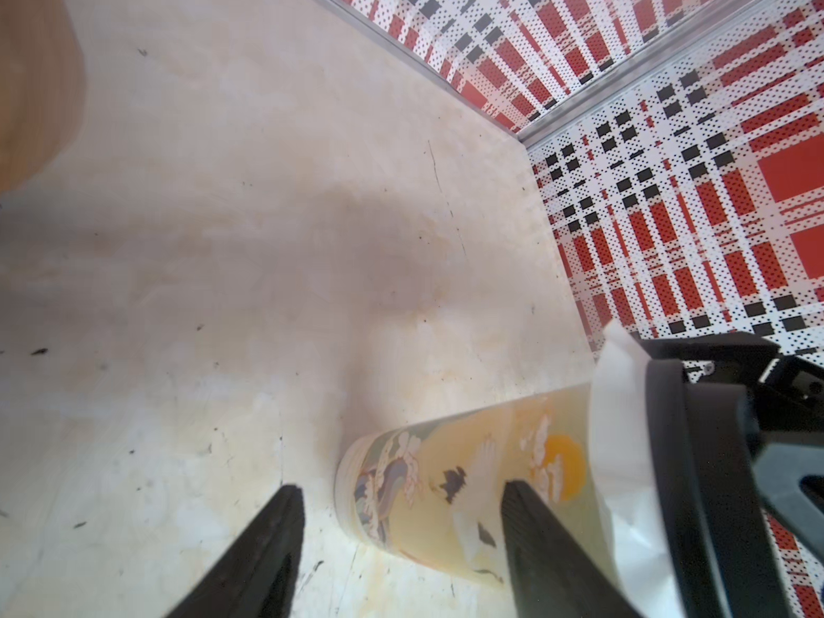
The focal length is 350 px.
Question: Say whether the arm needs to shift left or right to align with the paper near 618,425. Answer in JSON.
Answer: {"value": "right"}

